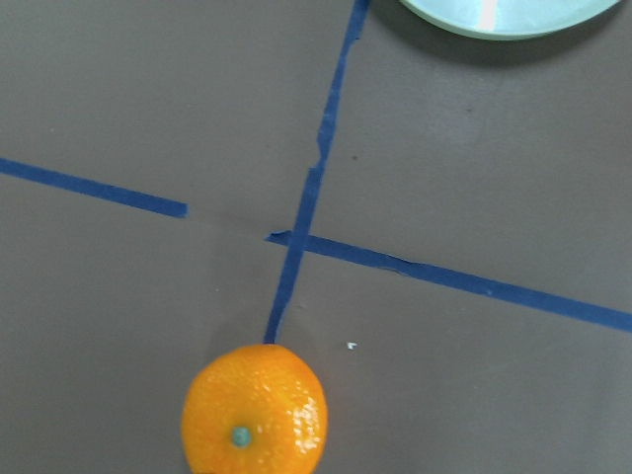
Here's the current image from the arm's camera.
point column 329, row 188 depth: 27.7 centimeters
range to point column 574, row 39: 27.5 centimeters
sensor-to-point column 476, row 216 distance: 26.6 centimeters
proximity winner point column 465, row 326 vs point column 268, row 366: Point column 268, row 366
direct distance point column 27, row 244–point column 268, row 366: 18.9 centimeters
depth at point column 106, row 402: 27.4 centimeters
